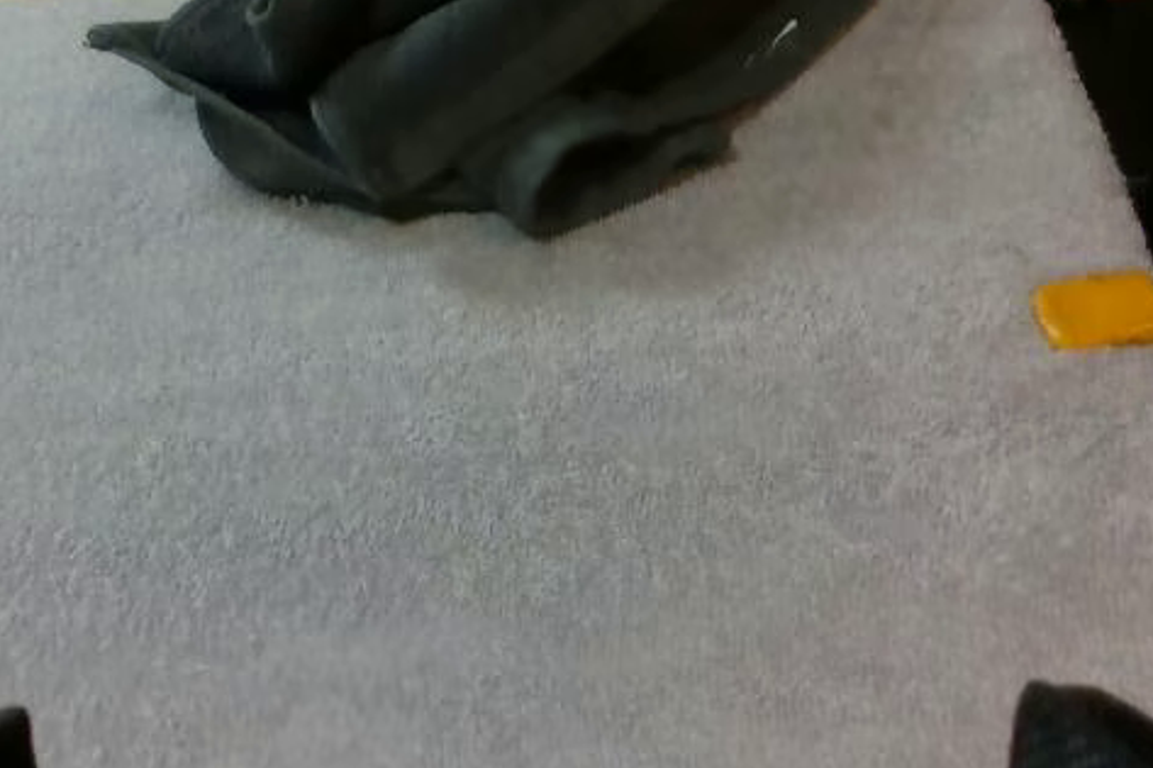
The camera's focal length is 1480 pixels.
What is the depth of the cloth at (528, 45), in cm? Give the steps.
Real size ≈ 26.5 cm
Edges: (93, 45), (825, 45)
Size in the image = 825 − 93 = 732 px
Depth = focal length × real size / size in the image = 1480 × 26.5 / 732 = 53.6 cm
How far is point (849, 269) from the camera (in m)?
0.466
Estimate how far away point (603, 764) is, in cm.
36.6
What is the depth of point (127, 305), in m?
0.507
